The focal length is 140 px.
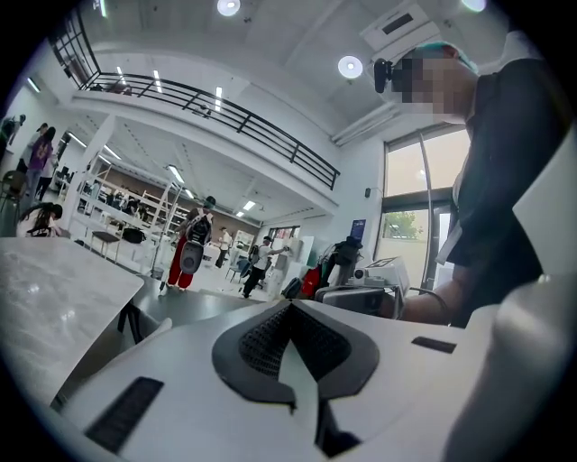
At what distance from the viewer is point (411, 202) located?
190.0 cm

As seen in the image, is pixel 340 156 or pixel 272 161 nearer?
pixel 272 161

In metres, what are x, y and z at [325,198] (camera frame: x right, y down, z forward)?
(0.861, -0.792, 3.060)

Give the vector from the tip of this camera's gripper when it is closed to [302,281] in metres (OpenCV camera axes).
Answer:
(0.269, 0.945, 2.570)

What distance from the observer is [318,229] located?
11.626ft

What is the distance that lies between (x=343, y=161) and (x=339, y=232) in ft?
7.137

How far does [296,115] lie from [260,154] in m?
2.079

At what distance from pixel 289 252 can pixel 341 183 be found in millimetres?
2255

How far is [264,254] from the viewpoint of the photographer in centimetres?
273.4

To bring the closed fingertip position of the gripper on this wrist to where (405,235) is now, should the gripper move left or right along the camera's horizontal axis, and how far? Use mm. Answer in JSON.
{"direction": "right", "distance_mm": 1992}

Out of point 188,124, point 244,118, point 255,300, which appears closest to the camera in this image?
point 188,124

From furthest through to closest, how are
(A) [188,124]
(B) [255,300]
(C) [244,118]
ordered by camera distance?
(B) [255,300], (C) [244,118], (A) [188,124]

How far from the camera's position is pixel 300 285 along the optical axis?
102.03 inches

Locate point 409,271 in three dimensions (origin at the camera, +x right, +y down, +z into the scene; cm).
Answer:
(189.4, 61.3, 168.4)

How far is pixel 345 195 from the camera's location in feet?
10.096

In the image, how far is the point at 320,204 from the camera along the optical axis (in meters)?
3.007

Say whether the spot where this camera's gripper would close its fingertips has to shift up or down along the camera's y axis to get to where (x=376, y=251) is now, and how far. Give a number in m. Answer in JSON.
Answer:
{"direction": "down", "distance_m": 0.304}

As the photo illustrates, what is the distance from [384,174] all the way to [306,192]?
1836 mm

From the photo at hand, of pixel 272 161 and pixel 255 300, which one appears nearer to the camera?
pixel 272 161

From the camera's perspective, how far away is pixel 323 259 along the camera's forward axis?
2534 millimetres

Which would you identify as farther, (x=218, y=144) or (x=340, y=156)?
(x=340, y=156)

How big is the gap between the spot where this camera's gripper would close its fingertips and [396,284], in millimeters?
188

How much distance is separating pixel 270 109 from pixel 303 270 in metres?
3.955

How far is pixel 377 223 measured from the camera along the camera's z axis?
2327 mm

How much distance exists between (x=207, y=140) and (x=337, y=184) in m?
3.156

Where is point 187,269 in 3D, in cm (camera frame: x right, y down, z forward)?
(-149.7, 54.9, 170.3)

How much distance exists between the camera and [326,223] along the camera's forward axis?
11.028 ft
